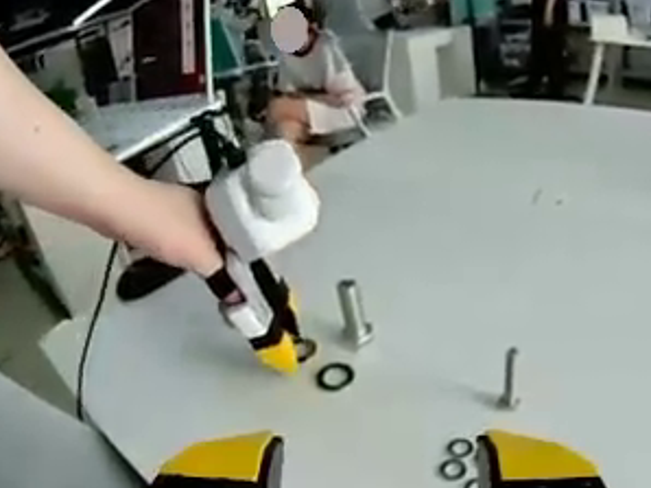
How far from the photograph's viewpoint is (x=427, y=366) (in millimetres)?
376

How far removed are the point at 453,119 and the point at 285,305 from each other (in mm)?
785

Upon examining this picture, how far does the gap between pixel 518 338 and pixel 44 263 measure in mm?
2012

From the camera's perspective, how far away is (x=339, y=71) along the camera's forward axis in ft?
7.66

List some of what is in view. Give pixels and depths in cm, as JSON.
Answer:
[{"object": "stud", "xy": [354, 311], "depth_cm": 40.2}, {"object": "washer", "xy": [337, 377], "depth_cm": 38.9}]

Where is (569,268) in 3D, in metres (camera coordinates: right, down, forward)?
(0.260, 0.027, 0.448)

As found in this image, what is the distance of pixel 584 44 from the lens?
3816 millimetres

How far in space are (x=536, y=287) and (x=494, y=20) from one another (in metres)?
4.21

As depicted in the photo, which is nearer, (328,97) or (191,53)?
(191,53)

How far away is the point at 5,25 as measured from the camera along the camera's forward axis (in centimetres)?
397.1

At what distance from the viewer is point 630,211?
20.43 inches

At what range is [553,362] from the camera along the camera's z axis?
34.3 cm

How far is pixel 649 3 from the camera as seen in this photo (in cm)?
353.7

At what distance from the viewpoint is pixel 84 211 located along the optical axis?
0.27 m

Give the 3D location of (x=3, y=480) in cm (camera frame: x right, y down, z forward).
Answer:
(-23.3, 16.8, 23.9)

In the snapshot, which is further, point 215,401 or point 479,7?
point 479,7

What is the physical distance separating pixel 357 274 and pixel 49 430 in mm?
363

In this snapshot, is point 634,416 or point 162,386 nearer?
point 634,416
